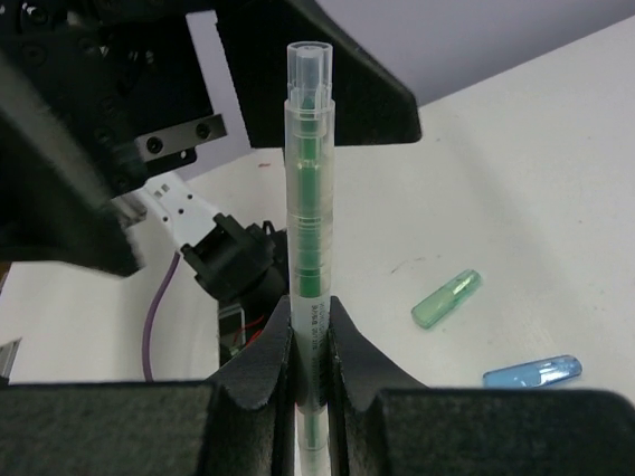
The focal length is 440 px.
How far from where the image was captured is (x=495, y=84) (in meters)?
0.64

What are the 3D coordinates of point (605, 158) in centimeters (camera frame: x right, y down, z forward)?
(33.2, -9.2, 50.2)

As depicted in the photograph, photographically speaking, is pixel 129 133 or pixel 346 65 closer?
pixel 346 65

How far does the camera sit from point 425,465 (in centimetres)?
3.0

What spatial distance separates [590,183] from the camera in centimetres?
49.2

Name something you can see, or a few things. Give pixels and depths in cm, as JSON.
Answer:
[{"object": "green pen", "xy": [312, 212], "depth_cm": 8.6}]

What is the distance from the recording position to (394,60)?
0.66 metres

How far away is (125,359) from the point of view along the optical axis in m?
0.61

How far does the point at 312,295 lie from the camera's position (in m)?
0.10

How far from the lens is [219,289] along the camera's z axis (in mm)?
462

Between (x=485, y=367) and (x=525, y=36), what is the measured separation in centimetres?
50.8

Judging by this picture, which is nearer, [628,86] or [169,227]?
[169,227]

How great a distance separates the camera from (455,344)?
0.45 meters

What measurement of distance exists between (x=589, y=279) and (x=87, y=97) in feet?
1.52

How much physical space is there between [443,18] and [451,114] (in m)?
0.13

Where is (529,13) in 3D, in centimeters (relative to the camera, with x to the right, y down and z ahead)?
(30.5, -32.3, 62.9)

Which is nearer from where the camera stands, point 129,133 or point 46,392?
point 46,392

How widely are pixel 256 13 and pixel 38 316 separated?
2.554ft
